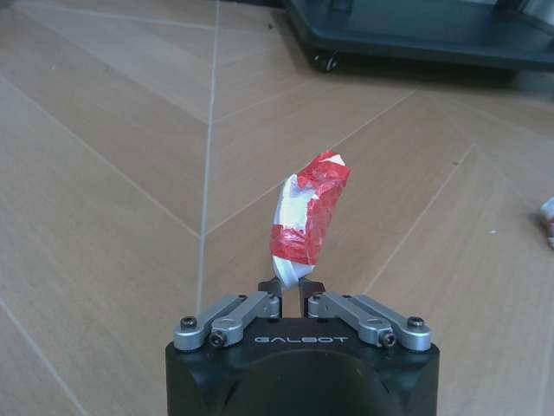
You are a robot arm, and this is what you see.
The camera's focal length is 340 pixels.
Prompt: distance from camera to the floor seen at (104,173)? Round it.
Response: about 35cm

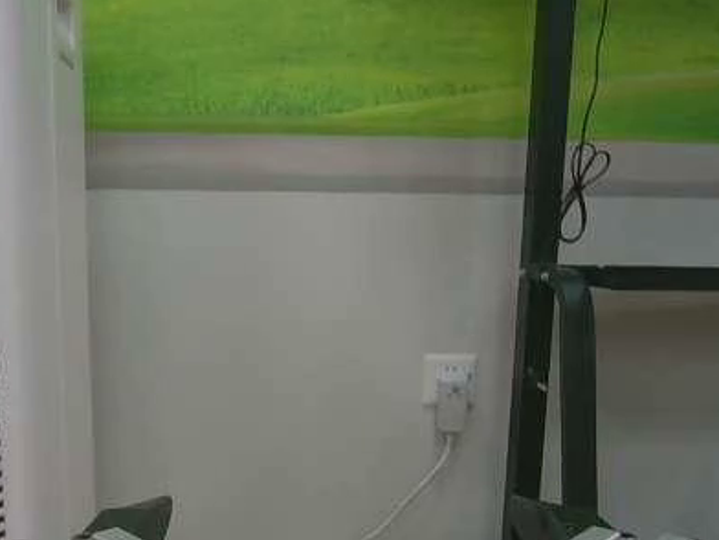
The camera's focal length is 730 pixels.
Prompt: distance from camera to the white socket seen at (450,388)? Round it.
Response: about 115cm

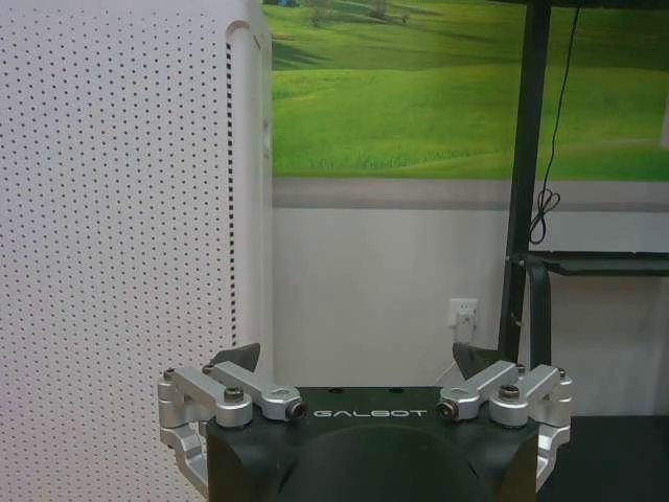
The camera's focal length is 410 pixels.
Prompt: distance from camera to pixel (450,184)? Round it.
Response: about 113cm

